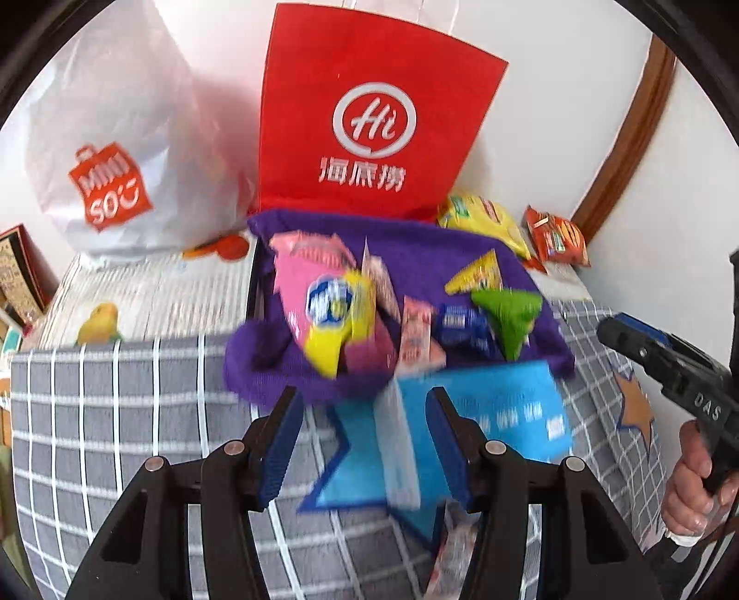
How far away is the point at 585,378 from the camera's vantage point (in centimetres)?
29.7

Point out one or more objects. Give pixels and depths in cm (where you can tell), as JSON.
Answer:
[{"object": "green packet", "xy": [507, 314], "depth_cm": 24.1}, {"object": "blue packet", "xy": [498, 411], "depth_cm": 17.9}, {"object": "red paper bag", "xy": [370, 116], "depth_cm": 22.7}, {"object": "purple cloth-lined basket", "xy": [415, 235], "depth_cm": 34.7}, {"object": "grey checked cloth", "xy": [116, 416]}, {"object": "white plastic bag", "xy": [116, 153]}]

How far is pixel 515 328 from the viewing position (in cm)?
24.2

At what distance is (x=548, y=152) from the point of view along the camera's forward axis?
0.390 metres

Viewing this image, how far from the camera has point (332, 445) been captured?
0.198 metres

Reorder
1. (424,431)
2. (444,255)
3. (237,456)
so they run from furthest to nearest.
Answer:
(444,255)
(424,431)
(237,456)

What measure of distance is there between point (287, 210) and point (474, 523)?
36.1 cm

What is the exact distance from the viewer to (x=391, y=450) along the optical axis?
0.602ft

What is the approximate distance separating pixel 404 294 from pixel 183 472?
0.272m

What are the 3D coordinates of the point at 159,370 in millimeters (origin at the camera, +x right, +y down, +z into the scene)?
(-170, 41, 187)

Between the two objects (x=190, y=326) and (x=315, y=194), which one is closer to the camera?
(x=190, y=326)

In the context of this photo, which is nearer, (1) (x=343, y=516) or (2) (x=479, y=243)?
(1) (x=343, y=516)

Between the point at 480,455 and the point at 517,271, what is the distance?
34.7cm

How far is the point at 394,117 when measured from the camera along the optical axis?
9.02 inches

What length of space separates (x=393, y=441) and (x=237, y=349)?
126 mm

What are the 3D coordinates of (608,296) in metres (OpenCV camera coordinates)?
(0.582, -0.059, 0.489)

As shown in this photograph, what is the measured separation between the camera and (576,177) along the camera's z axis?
0.440 meters

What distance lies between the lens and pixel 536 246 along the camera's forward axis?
18.56 inches
